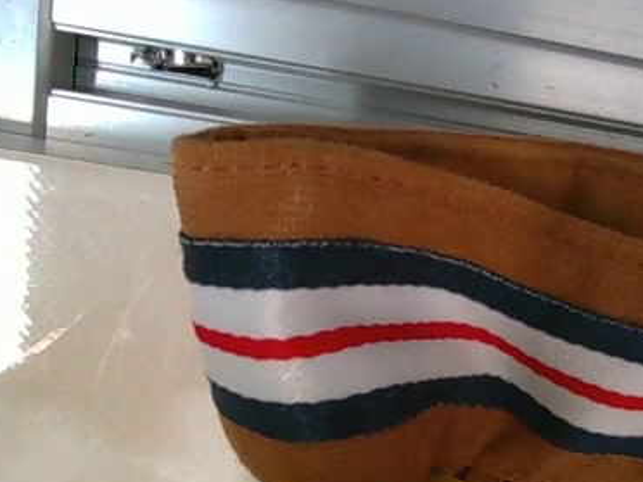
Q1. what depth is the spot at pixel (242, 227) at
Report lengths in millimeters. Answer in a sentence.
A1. The depth is 74 millimeters.

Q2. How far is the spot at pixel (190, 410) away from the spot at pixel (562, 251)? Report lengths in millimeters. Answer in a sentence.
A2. It comes to 53 millimeters.

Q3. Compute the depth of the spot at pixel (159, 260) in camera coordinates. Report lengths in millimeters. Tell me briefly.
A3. Looks like 87 millimeters.

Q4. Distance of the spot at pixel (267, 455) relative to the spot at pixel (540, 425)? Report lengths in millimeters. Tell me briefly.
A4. Somewhere around 40 millimeters.

